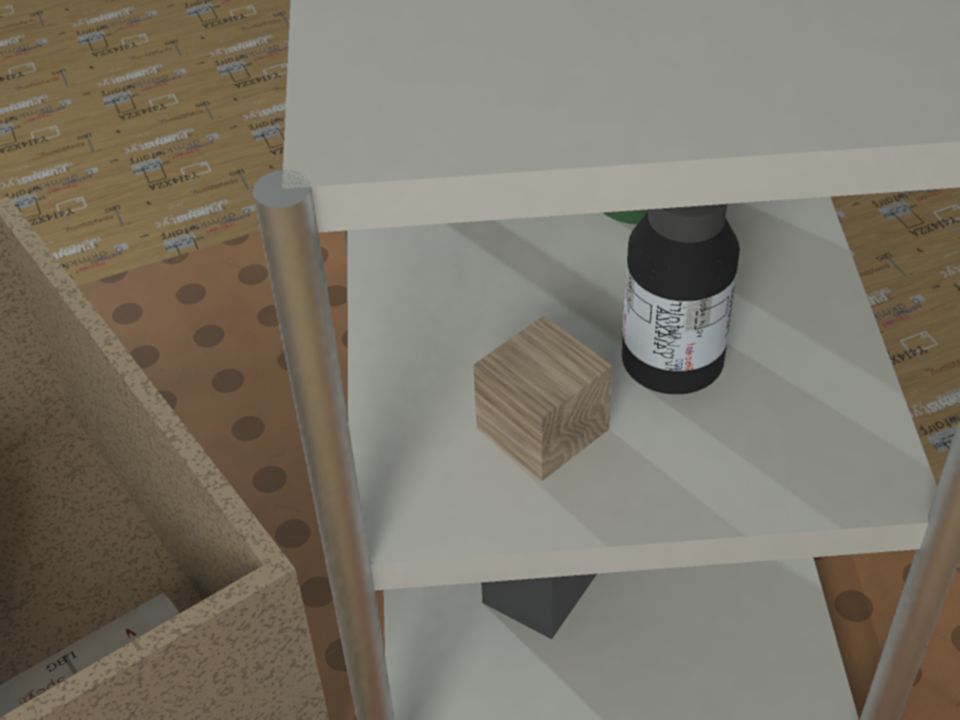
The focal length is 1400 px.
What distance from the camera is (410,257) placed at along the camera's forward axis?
653mm

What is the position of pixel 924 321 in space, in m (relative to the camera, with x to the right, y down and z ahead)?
(0.617, -0.053, 1.941)

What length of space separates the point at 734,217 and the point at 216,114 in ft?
5.842

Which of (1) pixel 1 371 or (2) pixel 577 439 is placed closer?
(2) pixel 577 439

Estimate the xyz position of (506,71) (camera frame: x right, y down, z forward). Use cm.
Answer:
(0.8, -8.9, 43.3)

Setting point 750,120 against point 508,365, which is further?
point 508,365

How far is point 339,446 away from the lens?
472 millimetres

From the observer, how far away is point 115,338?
671 millimetres

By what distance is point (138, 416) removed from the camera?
66.6 centimetres

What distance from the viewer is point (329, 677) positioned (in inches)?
28.91

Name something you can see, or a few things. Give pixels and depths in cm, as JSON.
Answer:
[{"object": "bottle", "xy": [679, 297], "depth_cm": 54.7}]

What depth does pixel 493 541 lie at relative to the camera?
54.1cm

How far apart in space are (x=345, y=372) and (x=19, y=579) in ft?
0.758

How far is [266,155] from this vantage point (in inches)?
88.26

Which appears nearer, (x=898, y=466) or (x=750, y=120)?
(x=750, y=120)

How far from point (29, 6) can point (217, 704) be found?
2.234 meters

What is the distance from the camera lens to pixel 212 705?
60.0 cm

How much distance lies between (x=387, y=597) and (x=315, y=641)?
4.6 cm
